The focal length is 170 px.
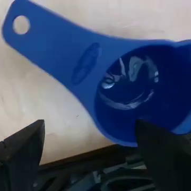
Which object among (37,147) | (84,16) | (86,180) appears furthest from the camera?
(86,180)

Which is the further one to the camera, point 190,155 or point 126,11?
point 126,11

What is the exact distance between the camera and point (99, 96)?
16.0 cm

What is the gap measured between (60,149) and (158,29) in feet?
0.492

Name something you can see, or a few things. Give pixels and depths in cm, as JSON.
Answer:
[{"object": "dark purple-blue cup", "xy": [140, 90], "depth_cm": 16.5}]

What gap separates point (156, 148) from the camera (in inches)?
3.39

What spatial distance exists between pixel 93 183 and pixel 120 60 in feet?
0.450

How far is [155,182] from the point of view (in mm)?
89

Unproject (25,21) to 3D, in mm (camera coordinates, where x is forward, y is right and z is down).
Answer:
(123, -52, -56)

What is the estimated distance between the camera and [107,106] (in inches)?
6.33

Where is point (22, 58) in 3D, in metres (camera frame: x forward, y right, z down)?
(0.132, -0.059, -0.030)

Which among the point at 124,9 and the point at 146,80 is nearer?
the point at 124,9

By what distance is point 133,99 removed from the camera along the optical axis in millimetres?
167

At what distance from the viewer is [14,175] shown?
0.199 ft

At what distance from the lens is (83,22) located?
13.4 centimetres

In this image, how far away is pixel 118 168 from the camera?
0.643 ft

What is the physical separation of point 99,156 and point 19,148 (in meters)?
0.137
